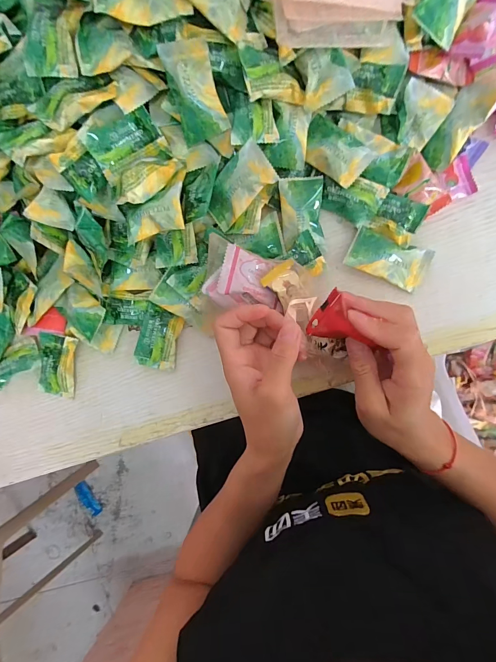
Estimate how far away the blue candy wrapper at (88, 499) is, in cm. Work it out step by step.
Edges: (78, 483), (98, 515)
Real size ≈ 12.9 cm
Size in pixels = √((98 − 78)² + (515 − 483)²) = 38 px
Focal length ≈ 330 px
Depth = focal length × real size / size in pixels = 330 × 12.9 / 38 = 112.0 cm
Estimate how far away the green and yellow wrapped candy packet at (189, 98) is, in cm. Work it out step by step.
Edges: (180, 40), (208, 141)
Real size ≈ 8.5 cm
Size in pixels = √((208 − 180)² + (141 − 40)²) = 105 px
Depth = focal length × real size / size in pixels = 330 × 8.5 / 105 = 26.7 cm
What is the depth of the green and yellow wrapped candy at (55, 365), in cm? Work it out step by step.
Edges: (58, 335), (54, 394)
Real size ≈ 6.2 cm
Size in pixels = √((58 − 54)² + (394 − 335)²) = 59 px
Depth = focal length × real size / size in pixels = 330 × 6.2 / 59 = 34.7 cm
